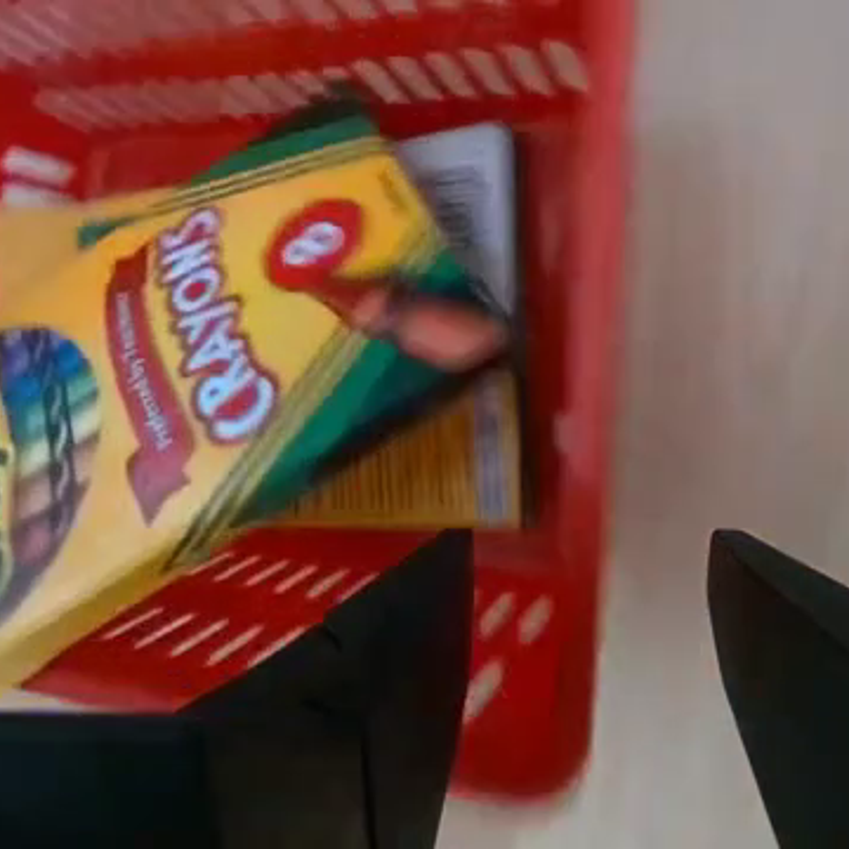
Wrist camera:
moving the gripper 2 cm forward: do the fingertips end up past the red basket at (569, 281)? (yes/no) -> no
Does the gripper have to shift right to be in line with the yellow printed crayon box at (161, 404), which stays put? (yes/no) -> no
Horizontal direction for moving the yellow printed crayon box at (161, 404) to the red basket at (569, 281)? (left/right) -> right
